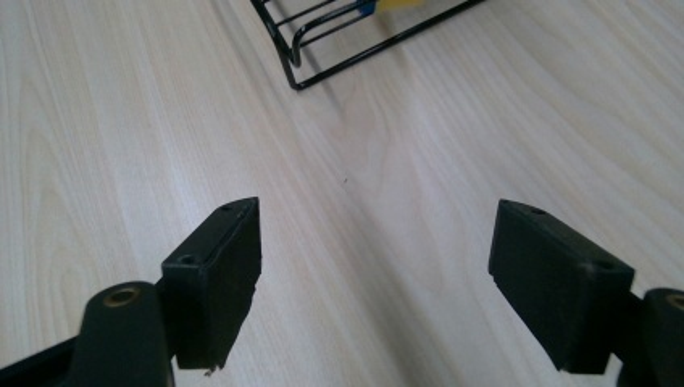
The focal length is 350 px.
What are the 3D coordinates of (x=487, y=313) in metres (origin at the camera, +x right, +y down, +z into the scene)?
(0.068, 0.056, 0.162)

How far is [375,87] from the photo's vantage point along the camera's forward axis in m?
0.203

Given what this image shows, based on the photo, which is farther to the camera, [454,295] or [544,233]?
[454,295]

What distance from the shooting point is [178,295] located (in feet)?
0.220

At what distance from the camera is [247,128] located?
201mm

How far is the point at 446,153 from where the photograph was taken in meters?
0.187

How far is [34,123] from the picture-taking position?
214 millimetres

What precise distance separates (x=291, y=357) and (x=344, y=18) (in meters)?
0.196

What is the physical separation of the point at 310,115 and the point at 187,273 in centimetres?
14.7

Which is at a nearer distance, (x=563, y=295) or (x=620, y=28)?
(x=563, y=295)

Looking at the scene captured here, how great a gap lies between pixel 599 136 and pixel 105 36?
1.008ft

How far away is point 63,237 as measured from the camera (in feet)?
0.620

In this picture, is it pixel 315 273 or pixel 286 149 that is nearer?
pixel 315 273

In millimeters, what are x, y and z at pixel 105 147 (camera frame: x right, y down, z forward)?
(-139, -27, 205)

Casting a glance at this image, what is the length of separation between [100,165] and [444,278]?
20.0cm

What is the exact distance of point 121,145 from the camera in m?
0.204

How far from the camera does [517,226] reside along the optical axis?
8.8 centimetres
